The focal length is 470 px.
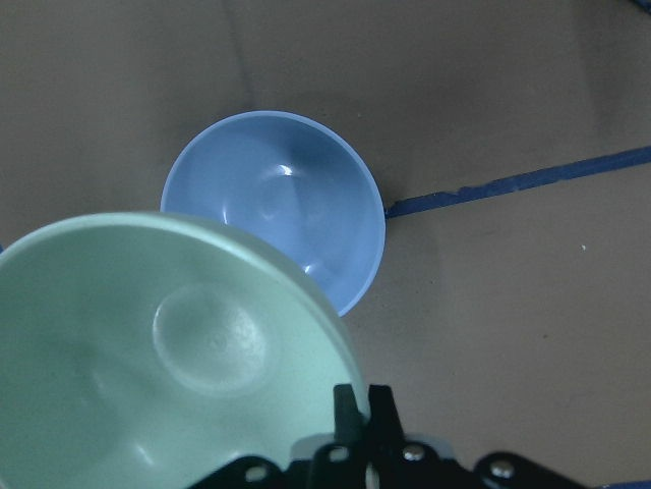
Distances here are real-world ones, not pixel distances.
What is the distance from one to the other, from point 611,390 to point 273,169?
0.909ft

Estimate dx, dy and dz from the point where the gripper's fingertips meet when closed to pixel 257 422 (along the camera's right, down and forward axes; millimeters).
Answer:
(-43, 18, 43)

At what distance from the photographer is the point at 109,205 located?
1.128ft

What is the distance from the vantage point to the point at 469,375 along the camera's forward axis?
1.099 feet

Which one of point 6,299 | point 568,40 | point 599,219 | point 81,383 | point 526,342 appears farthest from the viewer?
point 526,342

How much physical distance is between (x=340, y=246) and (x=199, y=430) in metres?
0.15

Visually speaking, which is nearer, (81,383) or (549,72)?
(81,383)

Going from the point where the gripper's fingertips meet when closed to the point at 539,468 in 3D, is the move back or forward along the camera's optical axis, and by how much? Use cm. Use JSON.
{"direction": "back", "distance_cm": 5.3}

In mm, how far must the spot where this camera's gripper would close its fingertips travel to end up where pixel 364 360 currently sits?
187

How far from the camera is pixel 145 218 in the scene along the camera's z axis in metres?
0.14

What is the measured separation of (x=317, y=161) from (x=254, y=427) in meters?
0.16

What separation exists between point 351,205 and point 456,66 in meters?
0.11

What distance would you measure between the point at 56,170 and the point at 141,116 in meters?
0.08

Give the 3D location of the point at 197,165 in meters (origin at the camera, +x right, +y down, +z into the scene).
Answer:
(-0.080, -0.045, 0.282)

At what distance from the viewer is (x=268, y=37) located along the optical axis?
0.987ft

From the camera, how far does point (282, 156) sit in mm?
305

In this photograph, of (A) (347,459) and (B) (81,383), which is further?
(B) (81,383)

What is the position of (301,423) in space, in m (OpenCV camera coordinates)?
(-0.012, 0.073, 0.189)

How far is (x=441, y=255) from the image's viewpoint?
318 millimetres

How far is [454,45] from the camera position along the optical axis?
0.939 feet

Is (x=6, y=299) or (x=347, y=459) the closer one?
(x=347, y=459)

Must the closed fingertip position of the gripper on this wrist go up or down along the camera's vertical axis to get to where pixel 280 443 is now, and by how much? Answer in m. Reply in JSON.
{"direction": "down", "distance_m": 0.025}

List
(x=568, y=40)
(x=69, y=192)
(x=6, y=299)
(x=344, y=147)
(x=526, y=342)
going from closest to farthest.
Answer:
(x=6, y=299), (x=344, y=147), (x=568, y=40), (x=526, y=342), (x=69, y=192)

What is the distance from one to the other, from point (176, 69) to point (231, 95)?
0.04 m

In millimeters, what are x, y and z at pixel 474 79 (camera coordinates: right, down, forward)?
(88, -99, 289)

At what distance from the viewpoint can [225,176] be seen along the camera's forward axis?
30.6cm

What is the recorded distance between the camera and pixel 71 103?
12.96 inches
